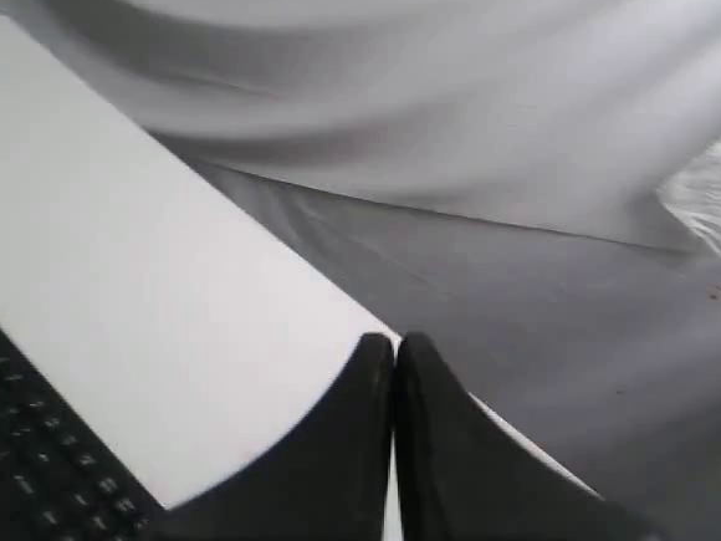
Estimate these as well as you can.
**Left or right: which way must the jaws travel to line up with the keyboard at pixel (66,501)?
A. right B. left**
B

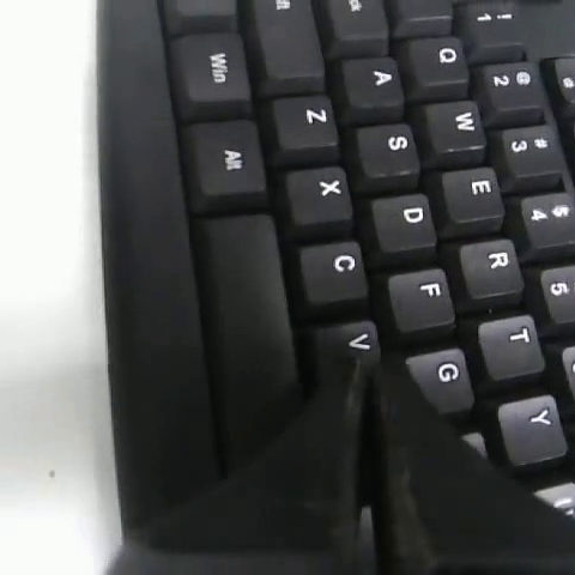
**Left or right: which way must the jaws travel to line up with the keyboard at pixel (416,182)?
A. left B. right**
B

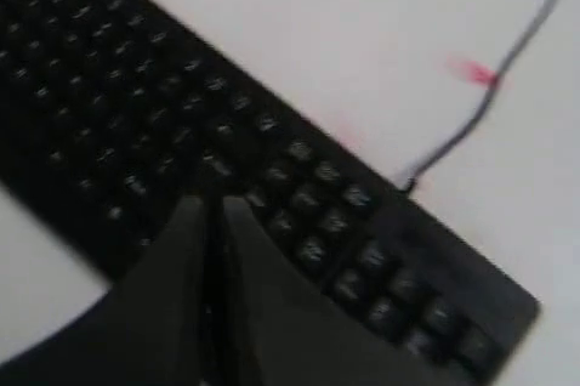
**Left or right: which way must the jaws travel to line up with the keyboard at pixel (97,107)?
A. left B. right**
A

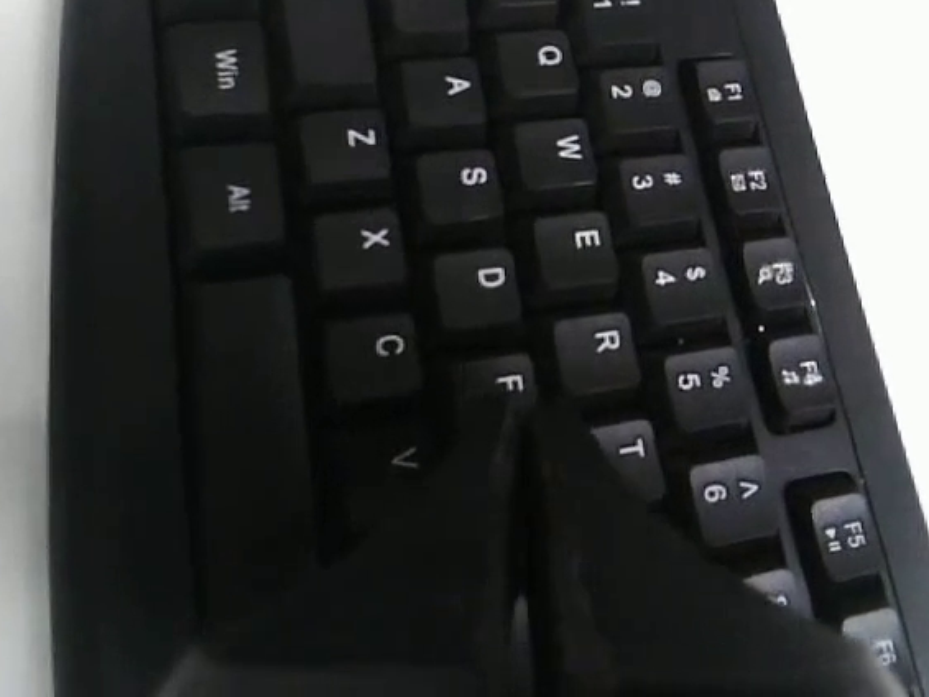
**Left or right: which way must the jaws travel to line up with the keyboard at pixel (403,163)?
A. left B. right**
A

